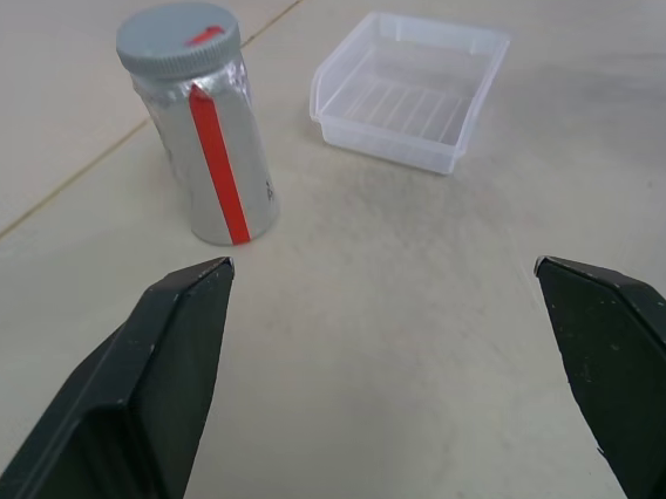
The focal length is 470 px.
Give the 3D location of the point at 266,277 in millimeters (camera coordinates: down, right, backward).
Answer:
(14, -34, -238)

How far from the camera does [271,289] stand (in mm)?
233

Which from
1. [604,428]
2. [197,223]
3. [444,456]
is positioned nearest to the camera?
[604,428]

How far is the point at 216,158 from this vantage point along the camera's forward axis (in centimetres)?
20.6

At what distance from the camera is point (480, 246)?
0.794ft

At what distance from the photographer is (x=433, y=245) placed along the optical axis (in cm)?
24.5

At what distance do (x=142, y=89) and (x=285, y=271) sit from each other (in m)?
0.107

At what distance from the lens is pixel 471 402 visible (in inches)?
7.47

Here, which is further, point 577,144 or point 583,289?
point 577,144

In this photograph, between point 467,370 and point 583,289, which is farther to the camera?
point 467,370

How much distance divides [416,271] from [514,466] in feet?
0.323

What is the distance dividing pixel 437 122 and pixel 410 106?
0.090 ft

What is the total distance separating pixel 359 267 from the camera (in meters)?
0.238

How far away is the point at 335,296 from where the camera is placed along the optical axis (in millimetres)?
228

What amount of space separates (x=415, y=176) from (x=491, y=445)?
0.158 meters

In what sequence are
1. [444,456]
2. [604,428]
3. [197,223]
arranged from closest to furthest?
1. [604,428]
2. [444,456]
3. [197,223]

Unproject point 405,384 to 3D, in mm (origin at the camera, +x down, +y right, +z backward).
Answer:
(58, 31, -197)

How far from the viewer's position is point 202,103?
18.6 cm

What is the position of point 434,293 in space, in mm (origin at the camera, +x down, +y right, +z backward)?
(22, 50, -226)

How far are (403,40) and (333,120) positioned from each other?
98mm

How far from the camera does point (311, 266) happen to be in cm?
24.1

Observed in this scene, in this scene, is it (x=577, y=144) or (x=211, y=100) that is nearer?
(x=211, y=100)

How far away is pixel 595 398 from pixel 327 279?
16.2 cm
